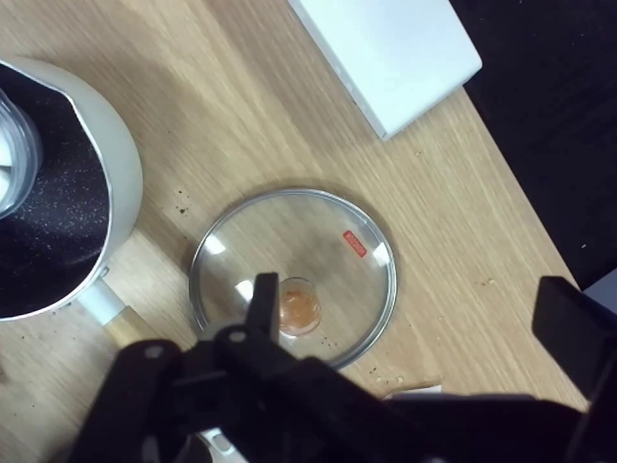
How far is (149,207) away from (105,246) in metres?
0.08

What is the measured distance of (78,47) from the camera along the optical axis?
1.093 feet

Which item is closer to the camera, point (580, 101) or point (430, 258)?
point (430, 258)

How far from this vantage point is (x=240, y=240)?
15.03 inches

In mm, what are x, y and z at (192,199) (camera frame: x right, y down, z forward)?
(-90, -25, 370)

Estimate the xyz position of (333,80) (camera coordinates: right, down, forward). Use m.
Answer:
(0.019, -0.113, 0.353)

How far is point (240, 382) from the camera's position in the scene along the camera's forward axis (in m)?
0.10

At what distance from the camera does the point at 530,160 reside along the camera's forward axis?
48.30 inches

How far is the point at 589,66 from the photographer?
3.826ft

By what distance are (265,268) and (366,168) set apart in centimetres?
11.6

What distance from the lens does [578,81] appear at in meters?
1.18

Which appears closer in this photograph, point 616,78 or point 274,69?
point 274,69

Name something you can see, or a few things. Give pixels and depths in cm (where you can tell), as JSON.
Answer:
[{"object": "white pot", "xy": [124, 172], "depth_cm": 31.1}, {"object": "clear tub", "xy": [29, 155]}, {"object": "wooden table", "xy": [220, 148], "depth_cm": 36.0}, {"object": "glass lid", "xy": [310, 257]}]

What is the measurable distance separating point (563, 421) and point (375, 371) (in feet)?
1.16

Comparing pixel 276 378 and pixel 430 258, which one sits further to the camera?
pixel 430 258

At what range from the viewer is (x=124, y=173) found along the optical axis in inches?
12.24

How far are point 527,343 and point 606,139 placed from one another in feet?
3.42

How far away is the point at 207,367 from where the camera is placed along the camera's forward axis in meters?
0.11
